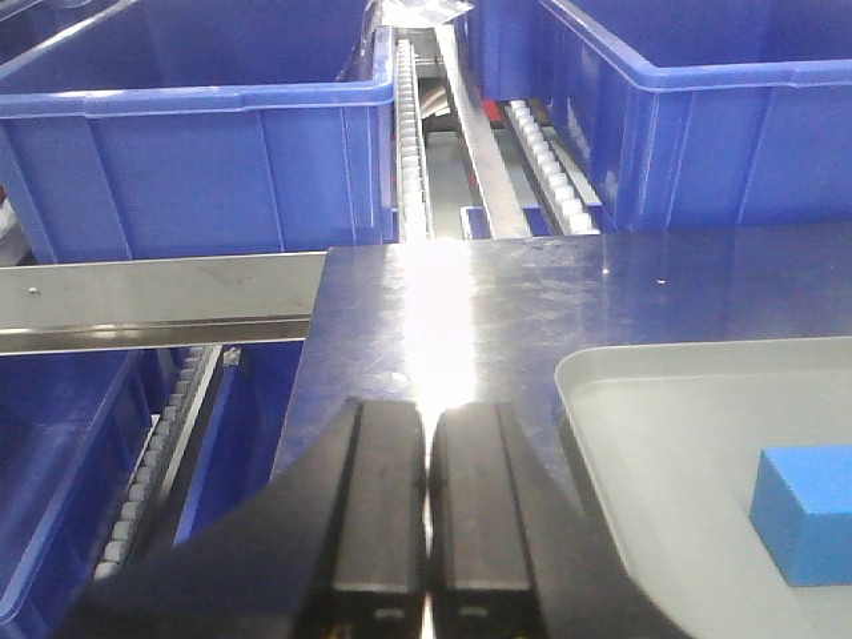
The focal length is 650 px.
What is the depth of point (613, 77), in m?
0.58
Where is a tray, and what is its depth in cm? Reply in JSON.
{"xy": [667, 426], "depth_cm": 33.8}
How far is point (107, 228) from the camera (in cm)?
58.0
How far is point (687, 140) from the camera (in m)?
0.54
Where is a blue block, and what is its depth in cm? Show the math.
Location: (807, 514)
Opposite edges: (801, 447), (801, 586)
Size in pixels = 586 − 447 = 139 px
Real size ≈ 4.6 cm
Distance from the camera = focal length × real size ÷ size in pixels = 650 × 4.6 ÷ 139 = 21.5 cm
